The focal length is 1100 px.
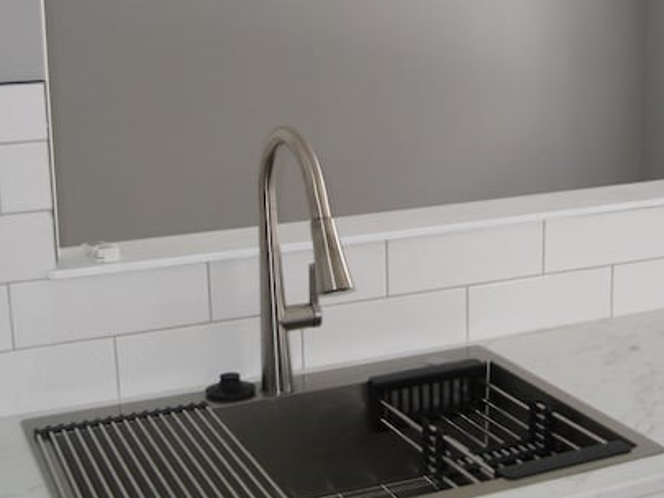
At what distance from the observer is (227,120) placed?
16.6 ft

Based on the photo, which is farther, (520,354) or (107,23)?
(107,23)

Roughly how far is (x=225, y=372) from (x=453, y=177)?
3.98 meters

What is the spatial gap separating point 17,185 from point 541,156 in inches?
179

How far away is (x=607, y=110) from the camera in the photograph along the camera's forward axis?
607 cm

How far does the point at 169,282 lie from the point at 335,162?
3.65 metres

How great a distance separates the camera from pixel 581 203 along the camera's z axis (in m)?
2.03

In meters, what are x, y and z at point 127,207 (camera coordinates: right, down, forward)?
(-0.92, -0.19, 4.96)

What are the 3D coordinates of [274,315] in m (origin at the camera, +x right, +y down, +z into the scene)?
(-0.09, 0.10, 1.69)

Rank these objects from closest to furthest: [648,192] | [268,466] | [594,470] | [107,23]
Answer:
[594,470]
[268,466]
[648,192]
[107,23]

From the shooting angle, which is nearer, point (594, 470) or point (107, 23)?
point (594, 470)

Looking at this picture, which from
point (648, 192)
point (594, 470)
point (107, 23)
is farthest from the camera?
point (107, 23)

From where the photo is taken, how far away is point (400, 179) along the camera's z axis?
5.53 meters

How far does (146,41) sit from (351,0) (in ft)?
3.37

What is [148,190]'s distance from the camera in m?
4.99

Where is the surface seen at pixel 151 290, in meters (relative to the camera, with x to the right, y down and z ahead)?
(-0.28, 0.07, 1.73)

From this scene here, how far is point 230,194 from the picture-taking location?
514cm

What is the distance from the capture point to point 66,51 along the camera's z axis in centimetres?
475

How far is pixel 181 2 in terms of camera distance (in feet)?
16.1

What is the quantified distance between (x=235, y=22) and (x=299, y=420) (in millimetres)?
3544

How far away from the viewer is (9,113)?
1598 mm

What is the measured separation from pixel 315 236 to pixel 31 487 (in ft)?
1.62
